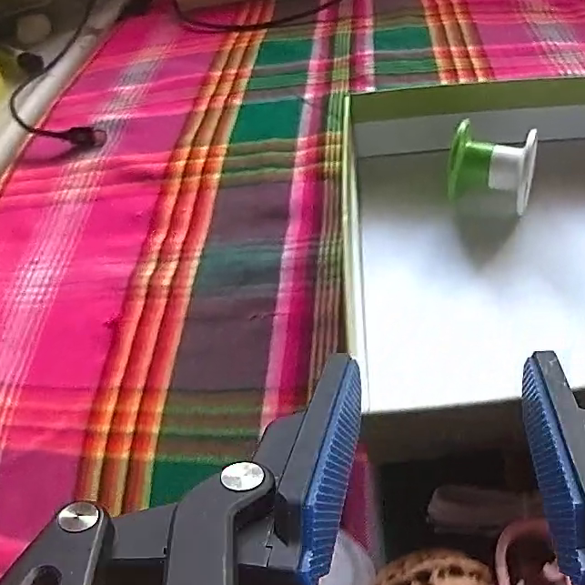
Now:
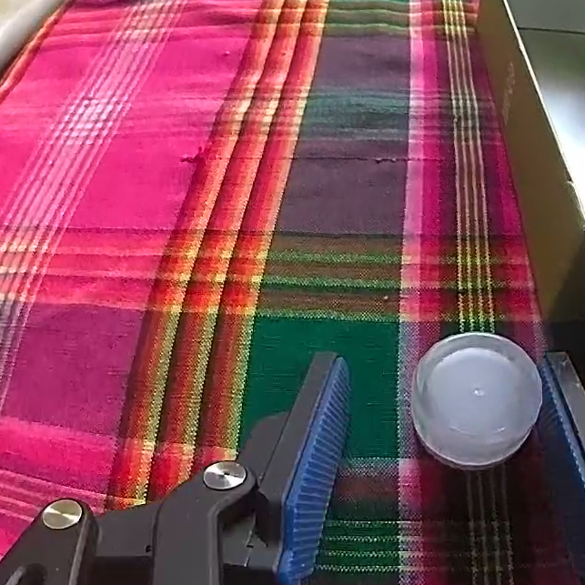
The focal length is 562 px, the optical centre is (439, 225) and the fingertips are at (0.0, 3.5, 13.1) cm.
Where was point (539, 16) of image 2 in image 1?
[406, 142]
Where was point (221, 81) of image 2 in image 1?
[134, 244]
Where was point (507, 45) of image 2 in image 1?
[349, 197]
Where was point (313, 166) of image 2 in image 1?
[200, 326]
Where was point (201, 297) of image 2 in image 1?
[117, 445]
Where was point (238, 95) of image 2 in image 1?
[146, 257]
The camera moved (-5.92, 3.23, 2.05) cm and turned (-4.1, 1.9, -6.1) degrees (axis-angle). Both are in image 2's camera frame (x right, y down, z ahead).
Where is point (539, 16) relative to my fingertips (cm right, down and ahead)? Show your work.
Match in image 1: (406, 142)
Lens distortion: noticeable, but triangulation still works here
With the camera's turn undone = (406, 142) rotated by (4.1, -1.9, 6.1) degrees = (398, 96)
Shift in x = 398 - 539 = -141 px
Pixels from centre = 398 - 439 = -41 px
Depth = (focal length * move right - pixels from centre * move ahead) / shift = (562 * (-5.92) - (-41) * 2.05) / (-141) = (-3327.04 - (-84.05)) / (-141) = -3242.99 / (-141) = 23.0 cm
Right of the camera ≈ 4.3 cm
Down from the camera ≈ -9.1 cm
From the fingertips = (right, down, depth) - fingertips = (4.3, -9.1, 23.0) - (0.0, 3.5, 13.1) = (4.3, -12.6, 9.9) cm
Between the fingers? no
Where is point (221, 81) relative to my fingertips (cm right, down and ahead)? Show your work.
Match in image 1: (134, 244)
Lens distortion: too large to triangulate
Estimated depth ≈ 19.8 cm
Right of the camera ≈ -8.3 cm
Down from the camera ≈ -5.5 cm
From the fingertips = (right, down, depth) - fingertips = (-8.3, -5.5, 19.8) - (0.0, 3.5, 13.1) = (-8.3, -9.0, 6.7) cm
Between the fingers? no
